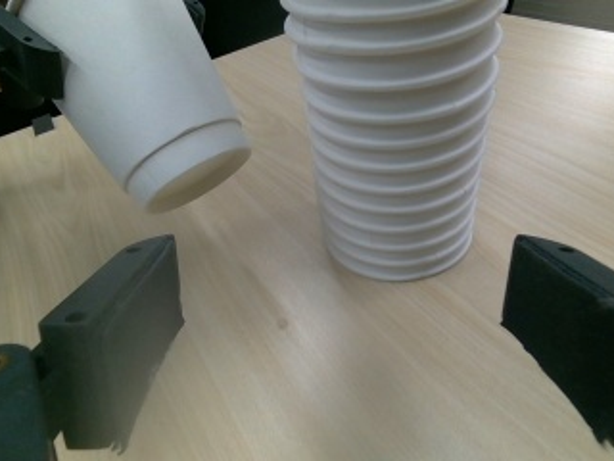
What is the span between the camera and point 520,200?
259mm

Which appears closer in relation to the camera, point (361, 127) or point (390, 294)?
point (361, 127)

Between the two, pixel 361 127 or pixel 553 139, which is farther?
pixel 553 139

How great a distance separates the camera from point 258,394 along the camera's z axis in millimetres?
188

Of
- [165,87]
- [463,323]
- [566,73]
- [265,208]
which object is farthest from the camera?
[566,73]

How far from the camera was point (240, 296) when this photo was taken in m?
0.233

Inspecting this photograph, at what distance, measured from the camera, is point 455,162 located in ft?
0.598

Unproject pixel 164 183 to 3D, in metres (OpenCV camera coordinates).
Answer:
(-0.059, -0.019, 0.172)

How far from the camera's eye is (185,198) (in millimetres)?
198

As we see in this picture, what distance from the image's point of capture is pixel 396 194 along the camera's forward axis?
0.612 feet

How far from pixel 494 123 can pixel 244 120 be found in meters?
0.218

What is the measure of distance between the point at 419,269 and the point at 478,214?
6.6 centimetres

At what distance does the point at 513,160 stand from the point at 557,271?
0.772 ft

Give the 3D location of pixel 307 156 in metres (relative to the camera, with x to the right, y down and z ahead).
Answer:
(0.001, -0.059, 0.331)

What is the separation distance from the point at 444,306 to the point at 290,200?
128mm

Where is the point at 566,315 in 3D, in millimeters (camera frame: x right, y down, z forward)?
(49, 16, 79)

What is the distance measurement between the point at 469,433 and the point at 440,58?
0.143m

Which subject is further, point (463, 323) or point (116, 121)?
point (463, 323)

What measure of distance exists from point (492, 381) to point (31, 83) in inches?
8.87

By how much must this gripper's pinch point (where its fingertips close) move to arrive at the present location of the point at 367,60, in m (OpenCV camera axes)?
(0.014, -0.067, 0.037)

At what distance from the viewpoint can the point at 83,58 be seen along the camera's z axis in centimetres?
16.4

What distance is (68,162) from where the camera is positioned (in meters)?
0.384

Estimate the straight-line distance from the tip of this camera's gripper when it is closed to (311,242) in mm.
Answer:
144

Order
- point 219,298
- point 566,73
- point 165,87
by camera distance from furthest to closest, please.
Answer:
point 566,73, point 219,298, point 165,87

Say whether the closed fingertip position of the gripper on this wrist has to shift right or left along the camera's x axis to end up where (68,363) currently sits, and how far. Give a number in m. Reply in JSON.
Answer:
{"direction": "left", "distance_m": 0.040}

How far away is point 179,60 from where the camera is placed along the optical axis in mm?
172

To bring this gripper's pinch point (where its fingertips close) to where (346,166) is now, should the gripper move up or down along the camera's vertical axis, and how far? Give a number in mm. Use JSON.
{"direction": "up", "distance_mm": 35}
